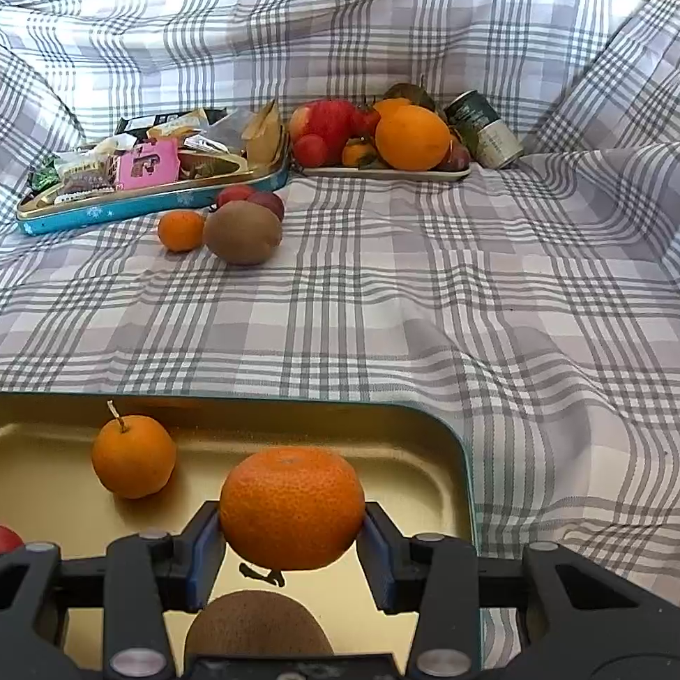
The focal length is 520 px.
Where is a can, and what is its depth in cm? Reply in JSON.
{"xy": [484, 128], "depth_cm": 51.8}
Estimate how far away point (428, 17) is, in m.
0.472
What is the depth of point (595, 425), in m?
0.238
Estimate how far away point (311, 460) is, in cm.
13.6
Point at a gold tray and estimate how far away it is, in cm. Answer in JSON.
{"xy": [17, 459], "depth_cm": 29.6}
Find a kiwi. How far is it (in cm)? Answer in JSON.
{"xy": [257, 623], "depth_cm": 17.6}
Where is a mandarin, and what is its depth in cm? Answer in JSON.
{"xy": [292, 506], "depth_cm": 12.6}
